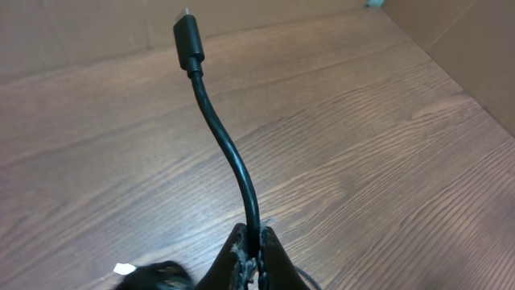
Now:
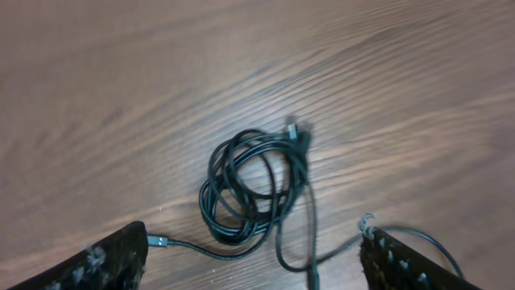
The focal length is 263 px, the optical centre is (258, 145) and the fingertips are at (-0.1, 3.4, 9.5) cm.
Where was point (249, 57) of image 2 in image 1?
[172, 150]
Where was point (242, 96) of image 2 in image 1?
[169, 178]
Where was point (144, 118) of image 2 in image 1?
[88, 205]
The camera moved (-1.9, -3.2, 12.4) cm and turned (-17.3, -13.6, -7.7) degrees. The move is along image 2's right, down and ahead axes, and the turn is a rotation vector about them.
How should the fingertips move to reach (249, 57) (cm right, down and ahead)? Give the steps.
In image 1: (172, 150)
Lens distortion: small
Corrected for the turn = (172, 150) rotated by (17.3, 13.6, 7.7) degrees = (241, 63)
Shift in x = 241 - 249 = -8 px, too small to triangulate
Depth by eye ≈ 31.8 cm
Right of the camera = (x - centre x) × depth / focal length = (249 - 258) × 31.8 / 263 = -1.1 cm
Down from the camera = (y - centre y) × depth / focal length = (57 - 145) × 31.8 / 263 = -10.6 cm
Offset = (right, down, depth) - fingertips = (-1.1, -10.6, 31.8) - (-0.1, 3.4, 9.5) = (-1.0, -14.0, 22.3) cm
Between the fingers? no
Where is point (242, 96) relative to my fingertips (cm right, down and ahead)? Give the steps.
In image 1: (169, 178)
Lens distortion: small
Corrected for the turn = (169, 178) rotated by (17.3, 13.6, 7.7) degrees = (236, 90)
Shift in x = 236 - 242 = -6 px, too small to triangulate
Depth by eye ≈ 30.9 cm
Right of the camera = (x - centre x) × depth / focal length = (242 - 258) × 30.9 / 263 = -1.9 cm
Down from the camera = (y - centre y) × depth / focal length = (96 - 145) × 30.9 / 263 = -5.8 cm
Offset = (right, down, depth) - fingertips = (-1.9, -5.8, 30.9) - (-0.1, 3.4, 9.5) = (-1.8, -9.2, 21.4) cm
Between the fingers? no
